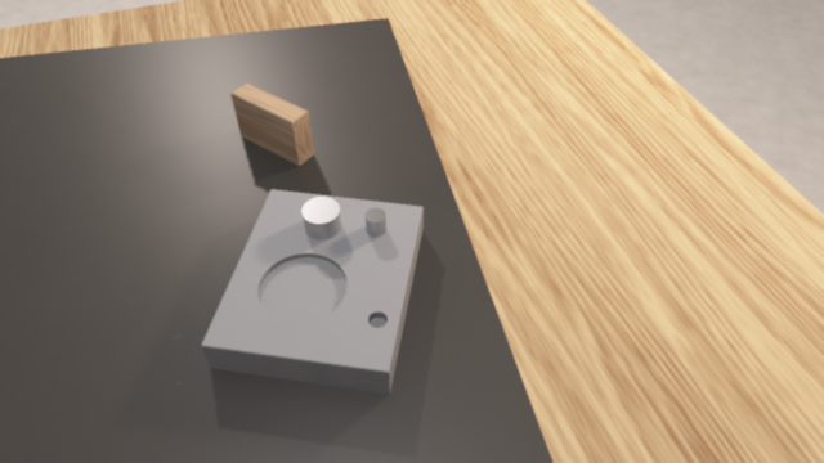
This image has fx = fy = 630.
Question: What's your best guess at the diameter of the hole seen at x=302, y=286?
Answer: About 4.6 cm

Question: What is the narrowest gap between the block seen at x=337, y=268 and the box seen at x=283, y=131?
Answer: About 4.4 cm

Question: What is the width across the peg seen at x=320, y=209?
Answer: About 2.1 cm

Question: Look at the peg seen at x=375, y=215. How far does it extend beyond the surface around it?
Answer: About 1.2 cm

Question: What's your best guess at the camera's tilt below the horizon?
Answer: About 47 deg

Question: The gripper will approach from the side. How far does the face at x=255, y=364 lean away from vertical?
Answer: About 0 deg

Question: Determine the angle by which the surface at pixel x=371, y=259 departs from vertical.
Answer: About 90 deg

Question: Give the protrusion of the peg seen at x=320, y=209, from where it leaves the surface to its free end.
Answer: About 1.3 cm

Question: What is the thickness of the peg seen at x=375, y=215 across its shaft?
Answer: About 1.1 cm

